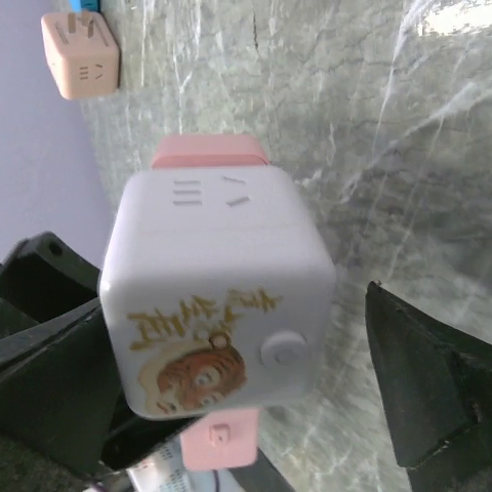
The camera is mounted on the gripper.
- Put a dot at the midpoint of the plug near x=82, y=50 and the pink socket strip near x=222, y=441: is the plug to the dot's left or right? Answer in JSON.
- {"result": "left"}
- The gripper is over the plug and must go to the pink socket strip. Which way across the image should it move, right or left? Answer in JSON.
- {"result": "right"}
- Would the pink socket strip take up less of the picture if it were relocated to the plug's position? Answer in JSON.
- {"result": "yes"}
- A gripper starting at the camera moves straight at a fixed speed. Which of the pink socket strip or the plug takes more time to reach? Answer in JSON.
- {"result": "the plug"}
